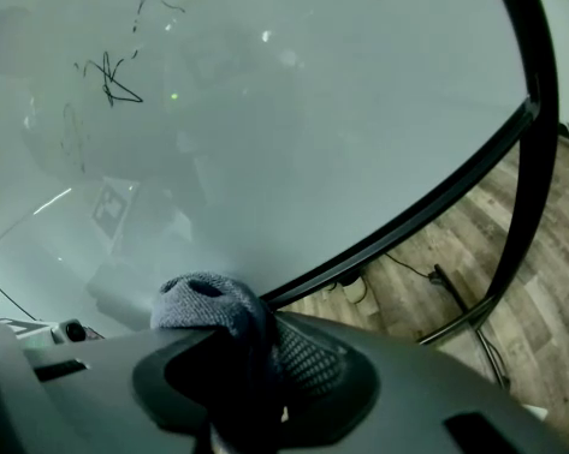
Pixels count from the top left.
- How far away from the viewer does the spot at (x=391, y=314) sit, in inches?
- 23.0 inches
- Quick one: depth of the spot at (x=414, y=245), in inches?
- 27.3 inches
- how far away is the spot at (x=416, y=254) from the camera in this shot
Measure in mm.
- 666 millimeters
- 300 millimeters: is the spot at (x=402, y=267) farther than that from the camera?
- Yes
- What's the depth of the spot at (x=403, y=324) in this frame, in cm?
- 53.7 centimeters
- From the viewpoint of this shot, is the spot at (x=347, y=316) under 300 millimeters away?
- No
